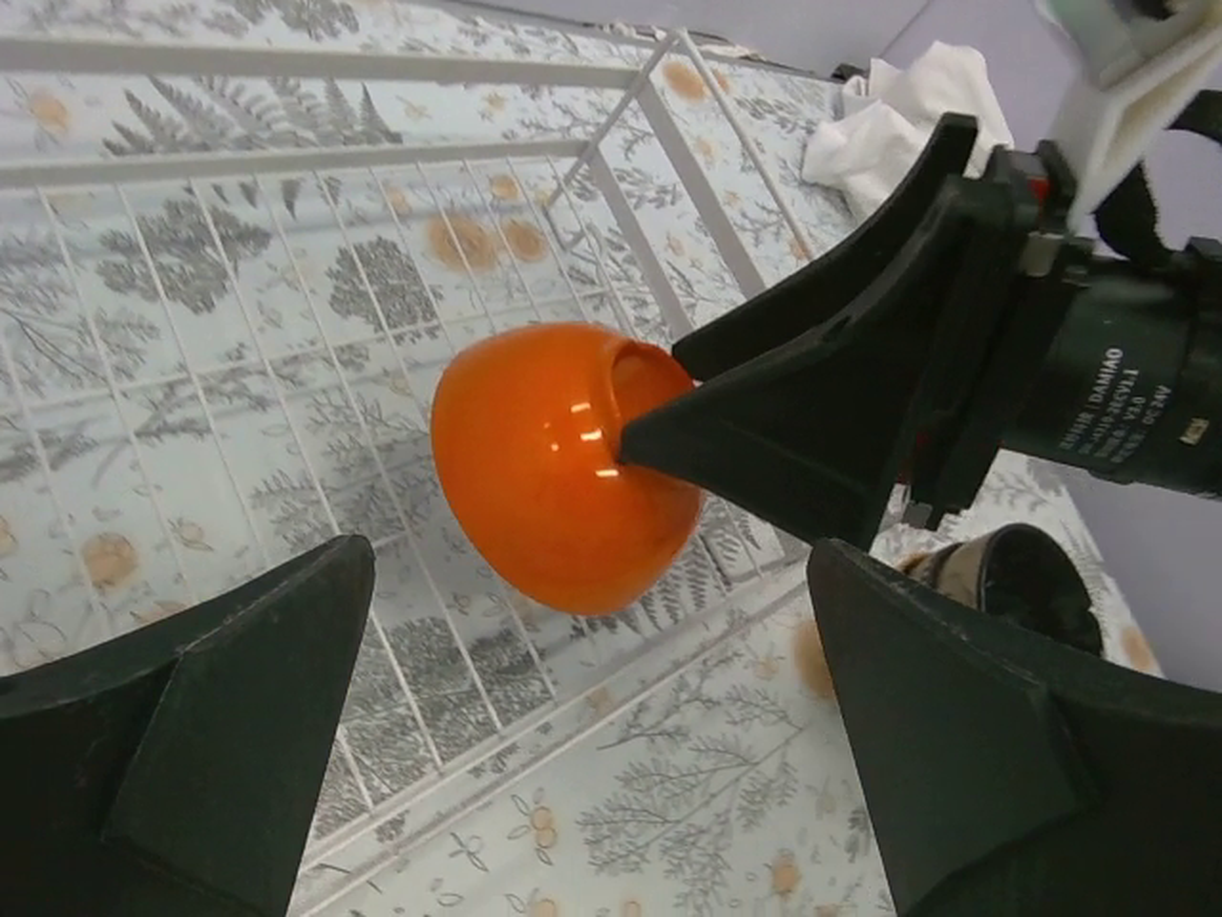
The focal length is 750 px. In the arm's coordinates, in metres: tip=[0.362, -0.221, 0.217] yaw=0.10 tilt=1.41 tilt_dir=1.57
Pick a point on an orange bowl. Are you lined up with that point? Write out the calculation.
Orange bowl: at (583, 530)
Where the gripper would land, going straight down: (339, 712)
Offset right in the picture ≈ 0.039 m
Offset up in the picture ≈ 0.041 m
Picture right, in the arm's axes = (cos(yaw), sin(yaw)) = (cos(0.10), sin(0.10)) = (0.995, 0.100)
Picture up, in the arm's axes = (-sin(yaw), cos(yaw)) = (-0.100, 0.995)
Move = offset right · picture right + offset up · picture up = 0.039 · (0.995, 0.100) + 0.041 · (-0.100, 0.995) = (0.035, 0.045) m
Target = tip + move = (0.362, -0.221) + (0.035, 0.045) = (0.397, -0.176) m
Distance to move = √(0.035² + 0.045²) = 0.057 m
Lined up (within 0.02 m)? 0.057 ≥ 0.02, so no
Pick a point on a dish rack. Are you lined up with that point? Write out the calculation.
Dish rack: at (210, 415)
Where the gripper would land, going straight down: (339, 712)
Offset right in the picture ≈ -0.074 m
Offset up in the picture ≈ 0.112 m
Picture right, in the arm's axes = (cos(yaw), sin(yaw)) = (cos(0.10), sin(0.10)) = (0.995, 0.100)
Picture up, in the arm's axes = (-sin(yaw), cos(yaw)) = (-0.100, 0.995)
Move = offset right · picture right + offset up · picture up = -0.074 · (0.995, 0.100) + 0.112 · (-0.100, 0.995) = (-0.085, 0.104) m
Target = tip + move = (0.362, -0.221) + (-0.085, 0.104) = (0.277, -0.117) m
Distance to move = √((-0.085)² + 0.104²) = 0.134 m
Lined up (within 0.02 m)? 0.134 ≥ 0.02, so no
